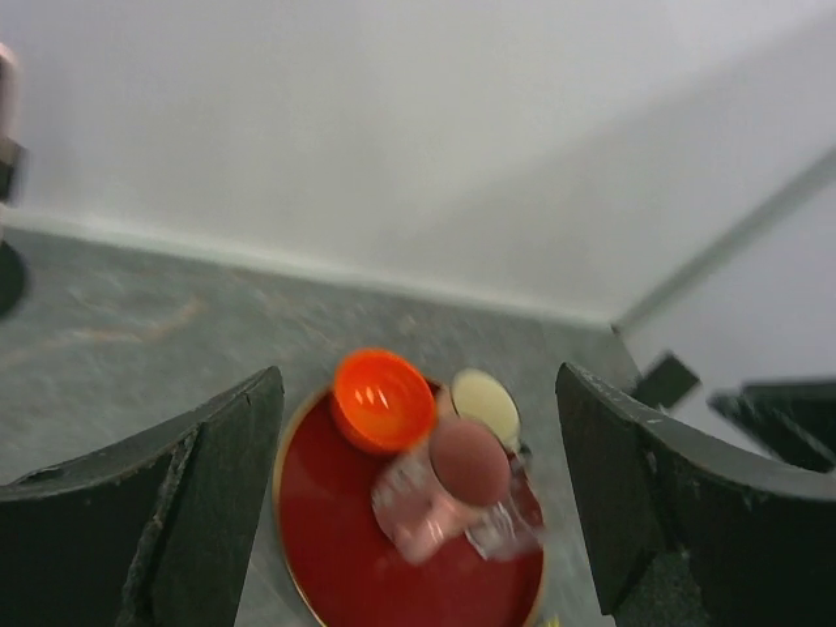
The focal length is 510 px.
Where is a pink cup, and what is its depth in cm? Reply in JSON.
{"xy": [439, 486], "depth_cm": 41.1}
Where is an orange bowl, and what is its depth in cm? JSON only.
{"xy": [382, 404], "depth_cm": 54.2}
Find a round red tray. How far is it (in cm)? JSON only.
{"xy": [353, 580], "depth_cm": 44.4}
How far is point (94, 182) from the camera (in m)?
0.509
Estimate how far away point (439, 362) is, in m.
0.679
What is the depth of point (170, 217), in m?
0.565
